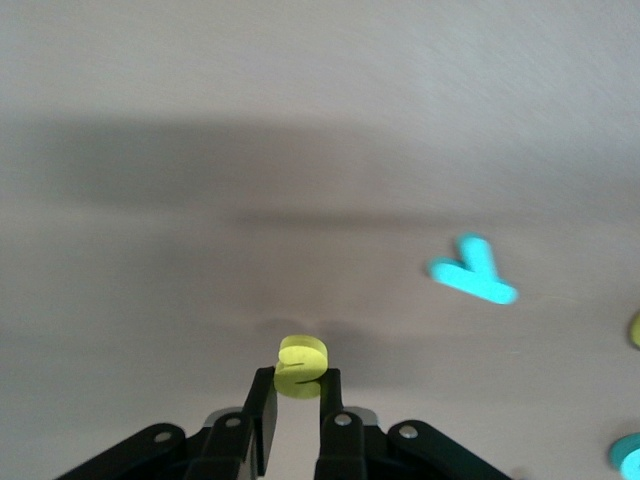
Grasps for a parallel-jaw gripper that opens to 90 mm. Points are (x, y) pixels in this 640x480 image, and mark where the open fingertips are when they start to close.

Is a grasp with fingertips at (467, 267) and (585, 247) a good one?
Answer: No

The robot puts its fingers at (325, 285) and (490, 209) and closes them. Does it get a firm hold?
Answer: No

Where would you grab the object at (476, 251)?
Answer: [[412, 279], [529, 259]]

